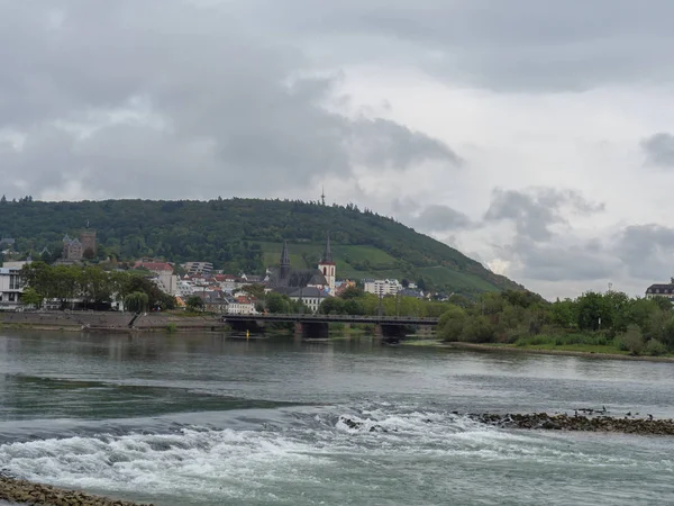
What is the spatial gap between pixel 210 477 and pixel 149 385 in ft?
104

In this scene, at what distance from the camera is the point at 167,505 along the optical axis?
2962 centimetres

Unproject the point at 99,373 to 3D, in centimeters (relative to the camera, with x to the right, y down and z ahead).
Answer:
(-1850, 940, 7231)

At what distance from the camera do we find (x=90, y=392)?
57.3m

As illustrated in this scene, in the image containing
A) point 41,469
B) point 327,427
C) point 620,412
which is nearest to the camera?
point 41,469

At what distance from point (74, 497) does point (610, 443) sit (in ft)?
88.1

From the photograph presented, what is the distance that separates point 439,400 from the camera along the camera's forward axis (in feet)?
204

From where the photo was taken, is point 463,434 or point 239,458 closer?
point 239,458

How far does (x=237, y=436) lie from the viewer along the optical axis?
138 feet

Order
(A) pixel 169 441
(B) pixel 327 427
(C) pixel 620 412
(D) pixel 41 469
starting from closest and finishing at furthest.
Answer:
(D) pixel 41 469
(A) pixel 169 441
(B) pixel 327 427
(C) pixel 620 412

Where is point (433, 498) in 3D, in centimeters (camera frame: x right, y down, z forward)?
(332, 850, 3216)

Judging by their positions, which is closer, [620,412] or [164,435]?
[164,435]

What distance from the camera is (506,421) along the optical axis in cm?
5116

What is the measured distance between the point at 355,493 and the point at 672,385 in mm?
54855

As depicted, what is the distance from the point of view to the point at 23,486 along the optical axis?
97.3ft

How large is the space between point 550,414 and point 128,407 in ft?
81.6

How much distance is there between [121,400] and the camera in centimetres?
5356

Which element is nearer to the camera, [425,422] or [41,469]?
[41,469]

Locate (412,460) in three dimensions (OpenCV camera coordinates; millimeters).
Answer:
(3196, 8737, 39156)

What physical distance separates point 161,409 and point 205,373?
27.2 metres

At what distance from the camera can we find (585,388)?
74.8m

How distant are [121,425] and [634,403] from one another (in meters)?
37.6

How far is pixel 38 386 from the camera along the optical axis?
59.8 meters
